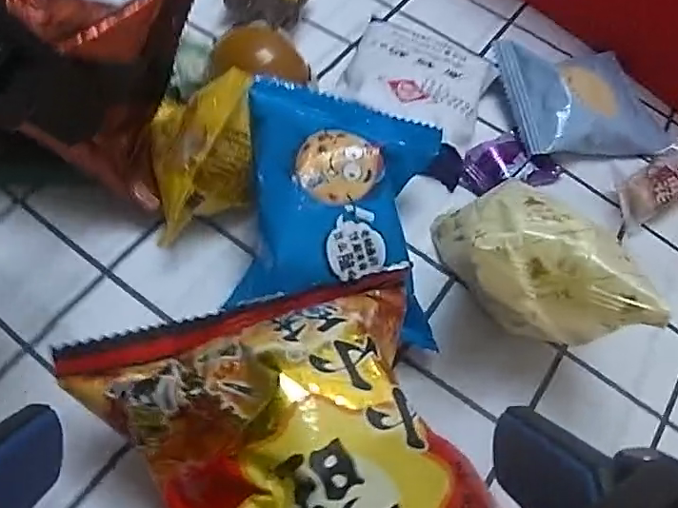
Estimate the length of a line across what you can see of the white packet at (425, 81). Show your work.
Actual size: about 5.6 cm
Edge pixels: (356, 50), (478, 106)
Size in pixels = sqrt((478 - 356)^2 + (106 - 50)^2) = 134 px
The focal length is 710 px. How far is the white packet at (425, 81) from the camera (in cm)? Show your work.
Depth = focal length * actual size / size in pixels = 710 * 5.6 / 134 = 29.7 cm
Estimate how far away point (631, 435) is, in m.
0.22
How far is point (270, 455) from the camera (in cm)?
15.0
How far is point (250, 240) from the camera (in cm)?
25.1
